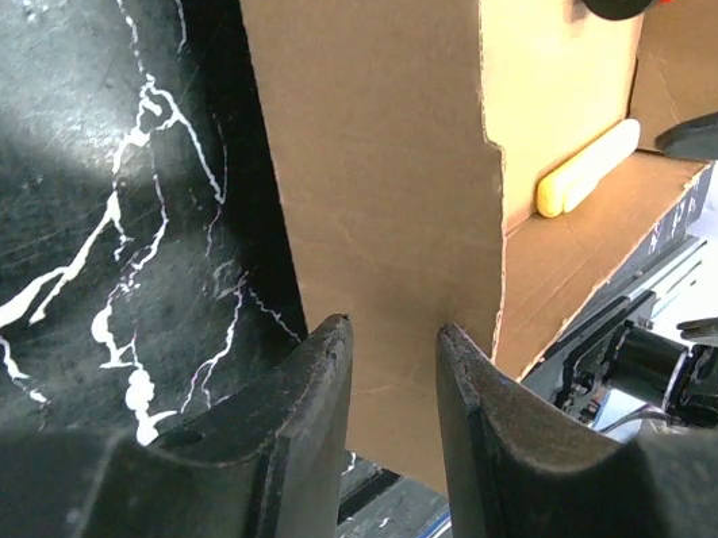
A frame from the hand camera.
How far is the surface at (605, 198) from me, looking through this camera in mm?
=> About 340 millimetres.
Distance of the surface at (483, 312) from the lens in mm?
=> About 136 millimetres.
what depth is the surface at (381, 300) at
Use mm.
=> About 150 millimetres.
Depth reading at the surface at (652, 165) in mm?
=> About 374 millimetres.
